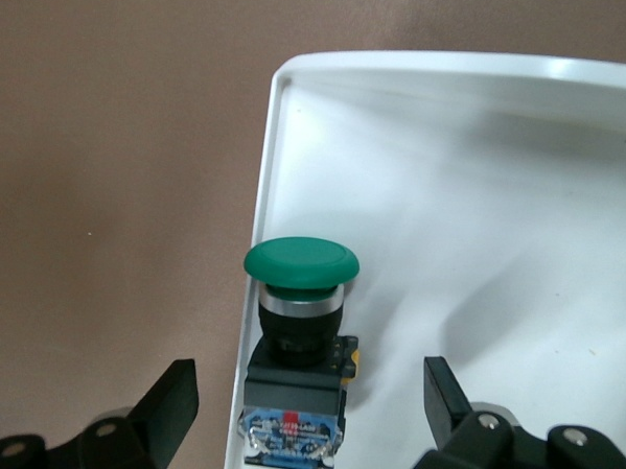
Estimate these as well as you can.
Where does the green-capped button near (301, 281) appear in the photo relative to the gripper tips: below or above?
Above.
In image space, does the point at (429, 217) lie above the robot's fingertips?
Yes.
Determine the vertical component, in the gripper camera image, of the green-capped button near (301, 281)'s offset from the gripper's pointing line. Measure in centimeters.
Up 4.4cm.
